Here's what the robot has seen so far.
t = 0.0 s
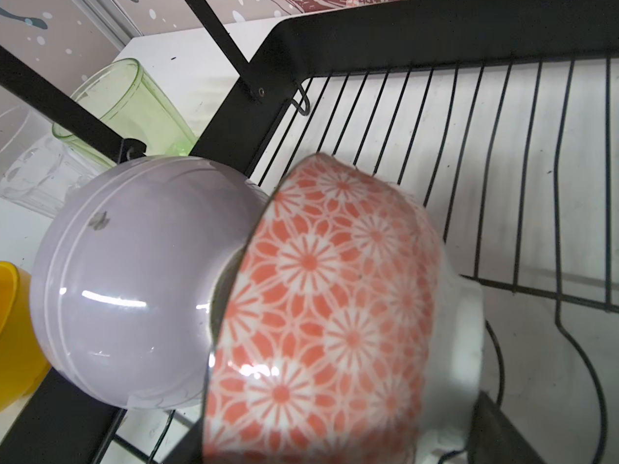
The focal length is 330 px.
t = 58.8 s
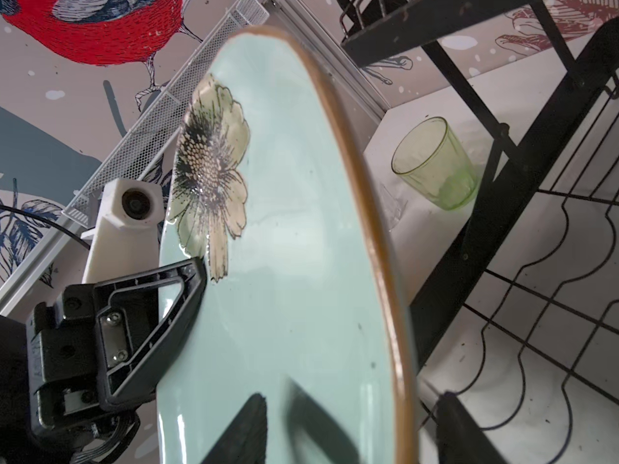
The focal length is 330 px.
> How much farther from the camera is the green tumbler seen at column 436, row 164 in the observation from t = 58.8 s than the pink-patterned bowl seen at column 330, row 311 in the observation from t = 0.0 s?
12 in
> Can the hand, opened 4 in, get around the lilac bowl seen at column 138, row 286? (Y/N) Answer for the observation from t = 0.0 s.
Y
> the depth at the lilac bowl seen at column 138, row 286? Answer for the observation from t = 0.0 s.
4 in
